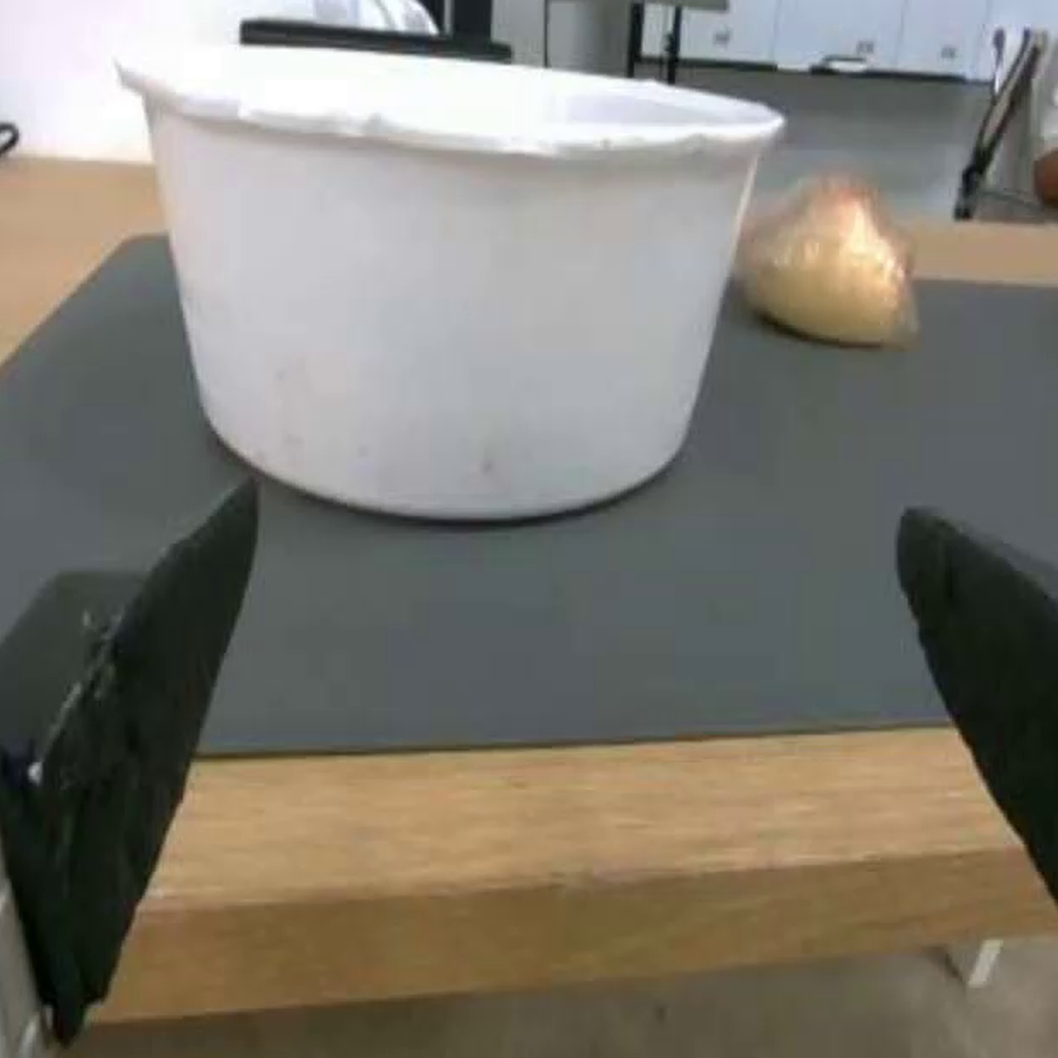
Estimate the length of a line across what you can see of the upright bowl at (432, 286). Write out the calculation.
Physical size ≈ 18.6 cm
Edge pixels: (170, 254), (717, 322)
Size in pixels = √((717 - 170)² + (322 - 254)²) = 551 px
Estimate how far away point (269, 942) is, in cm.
16.2
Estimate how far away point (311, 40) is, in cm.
61.7
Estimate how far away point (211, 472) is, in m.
0.288
